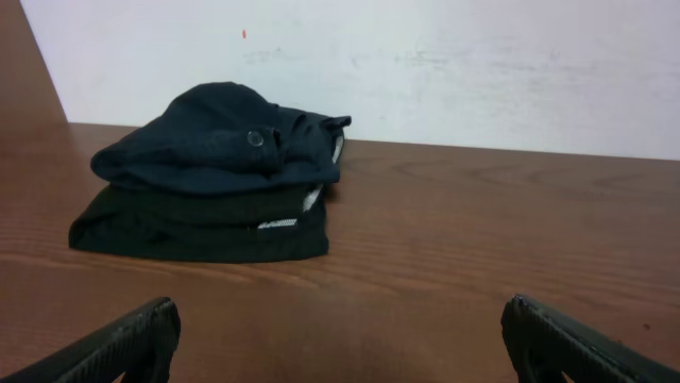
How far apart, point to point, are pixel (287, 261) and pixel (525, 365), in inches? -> 11.1 inches
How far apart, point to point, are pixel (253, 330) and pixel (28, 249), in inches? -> 10.3 inches
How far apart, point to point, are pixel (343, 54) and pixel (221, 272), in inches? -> 15.0 inches
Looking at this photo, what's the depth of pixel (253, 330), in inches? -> 10.9 inches
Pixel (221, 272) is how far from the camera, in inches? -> 13.0 inches
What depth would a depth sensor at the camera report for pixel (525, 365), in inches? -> 3.3 inches
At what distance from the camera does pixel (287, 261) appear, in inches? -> 13.7 inches
